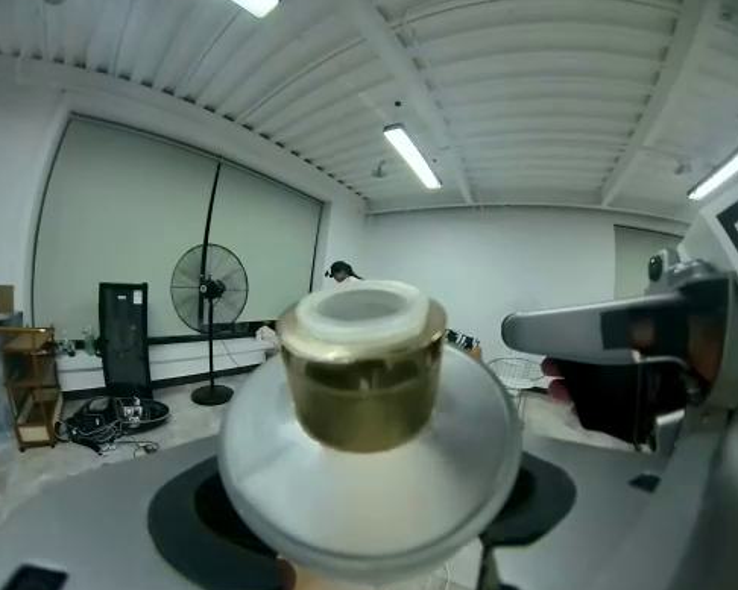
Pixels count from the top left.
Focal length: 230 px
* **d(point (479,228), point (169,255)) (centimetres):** 393
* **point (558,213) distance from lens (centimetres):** 262
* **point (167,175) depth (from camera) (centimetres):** 169
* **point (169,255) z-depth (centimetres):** 183
